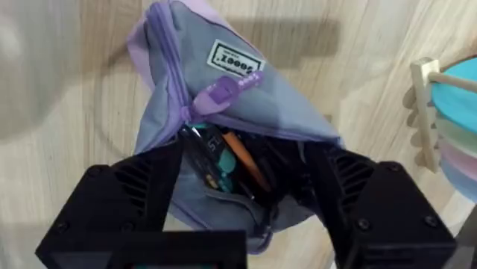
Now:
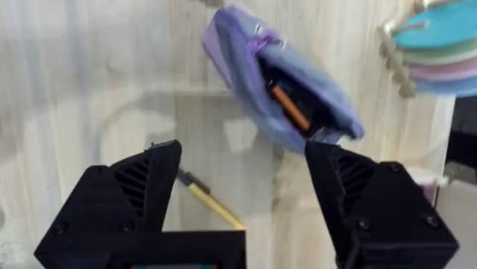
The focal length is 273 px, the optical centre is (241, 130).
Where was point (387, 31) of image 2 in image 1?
[423, 74]
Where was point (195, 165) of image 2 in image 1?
hidden
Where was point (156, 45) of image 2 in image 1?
[61, 39]
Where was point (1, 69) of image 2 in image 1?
out of view
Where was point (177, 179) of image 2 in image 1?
hidden
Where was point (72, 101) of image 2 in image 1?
out of view
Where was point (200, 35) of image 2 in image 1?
[129, 33]
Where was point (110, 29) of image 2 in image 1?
out of view
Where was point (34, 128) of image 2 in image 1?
out of view
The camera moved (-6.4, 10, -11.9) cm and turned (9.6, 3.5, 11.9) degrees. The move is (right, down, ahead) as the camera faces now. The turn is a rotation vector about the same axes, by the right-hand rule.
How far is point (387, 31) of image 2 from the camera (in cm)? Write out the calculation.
In image 1: (423, 74)
Lens distortion: small
With the camera's turn undone = (423, 74) rotated by (-9.6, -3.5, -11.9) degrees = (385, 89)
Shift in y = 89 - 31 = 58 px
Pixels from centre = 89 - 130 = -41 px
Depth = (focal length * move down - pixels from centre * move ahead) / shift = (273 * 10 - (-41) * (-11.9)) / 58 = (2730 - 487.9) / 58 = 2242.1 / 58 = 38.7 cm
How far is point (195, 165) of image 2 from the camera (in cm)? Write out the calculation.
In image 1: hidden, so can't triangulate
Depth: about 37.8 cm
